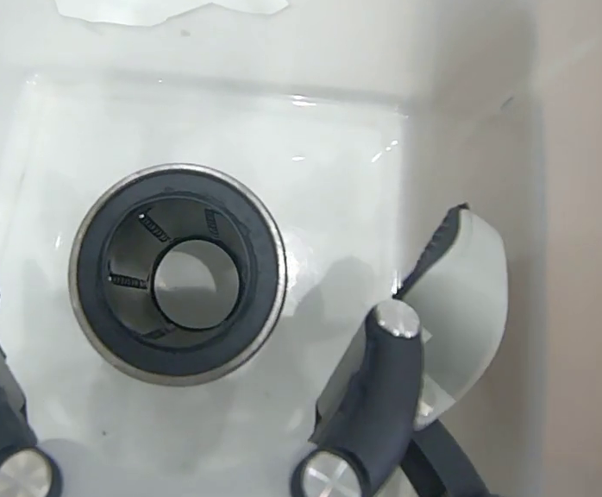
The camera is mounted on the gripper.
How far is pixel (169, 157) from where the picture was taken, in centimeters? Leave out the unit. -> 16.4
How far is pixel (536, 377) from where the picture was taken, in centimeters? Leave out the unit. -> 10.6
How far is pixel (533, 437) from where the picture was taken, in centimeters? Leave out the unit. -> 10.5
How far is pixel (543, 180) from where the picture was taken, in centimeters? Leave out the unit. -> 11.0
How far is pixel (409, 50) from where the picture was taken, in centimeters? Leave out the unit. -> 14.8
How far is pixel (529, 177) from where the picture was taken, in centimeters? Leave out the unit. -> 11.5
